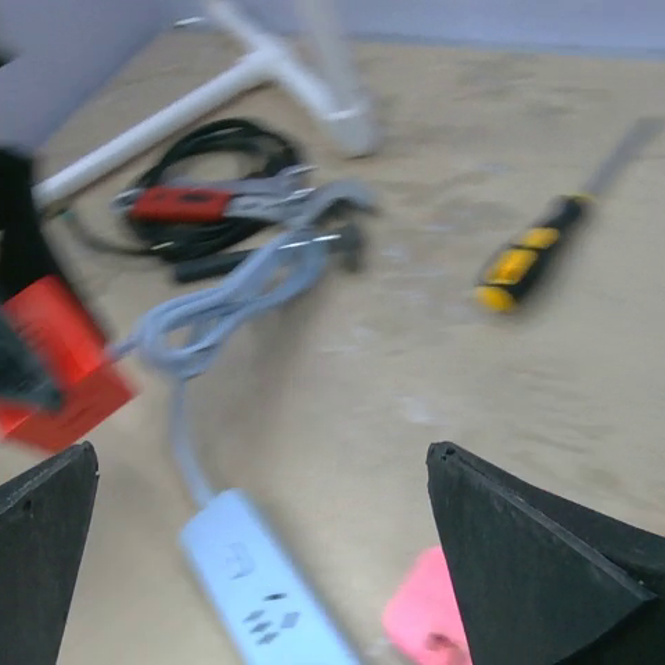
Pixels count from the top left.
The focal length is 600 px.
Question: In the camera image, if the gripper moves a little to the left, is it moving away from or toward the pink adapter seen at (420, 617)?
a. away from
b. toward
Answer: a

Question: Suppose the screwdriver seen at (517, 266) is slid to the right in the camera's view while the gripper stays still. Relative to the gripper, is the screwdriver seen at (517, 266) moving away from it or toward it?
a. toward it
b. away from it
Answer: b

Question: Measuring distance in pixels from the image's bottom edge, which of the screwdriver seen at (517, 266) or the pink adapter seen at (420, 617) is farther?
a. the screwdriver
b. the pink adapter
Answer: a

